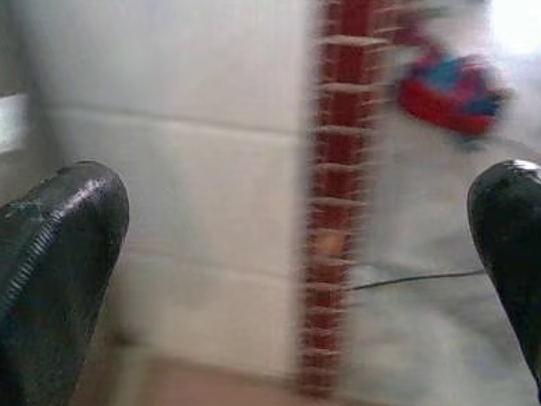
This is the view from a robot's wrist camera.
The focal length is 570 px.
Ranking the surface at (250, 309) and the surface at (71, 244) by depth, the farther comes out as the surface at (250, 309).
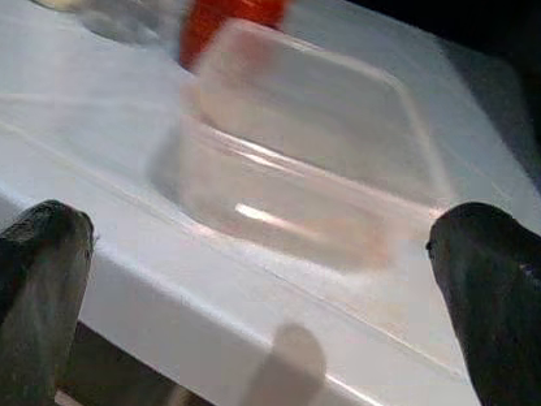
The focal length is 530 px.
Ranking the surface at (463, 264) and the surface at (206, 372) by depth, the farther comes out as the surface at (206, 372).
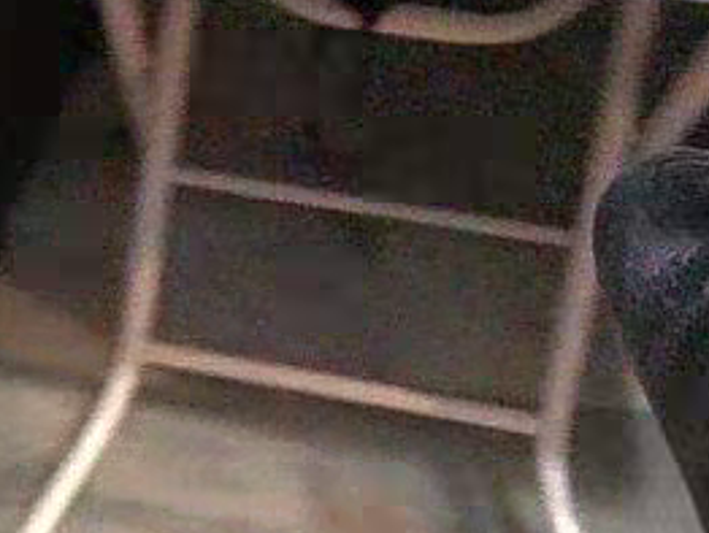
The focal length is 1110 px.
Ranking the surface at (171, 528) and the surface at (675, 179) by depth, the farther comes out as the surface at (171, 528).
